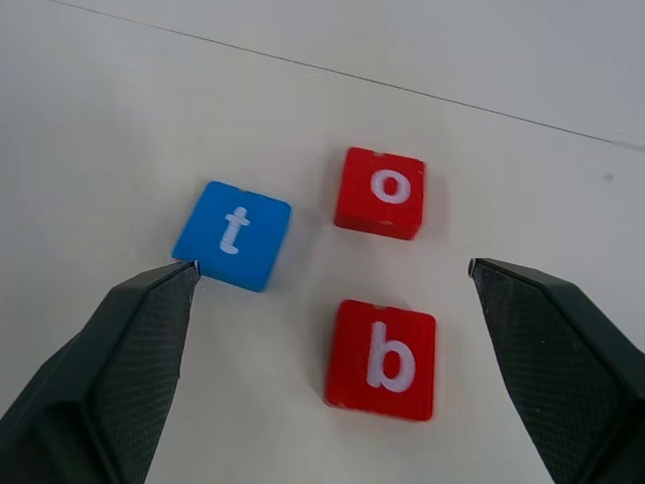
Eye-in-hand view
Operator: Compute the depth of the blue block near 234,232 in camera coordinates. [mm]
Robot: 133 millimetres.
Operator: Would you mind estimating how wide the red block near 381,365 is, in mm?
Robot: 30 millimetres.
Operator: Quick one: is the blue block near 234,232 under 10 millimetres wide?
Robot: No.
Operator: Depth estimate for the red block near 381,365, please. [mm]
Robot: 115 millimetres.
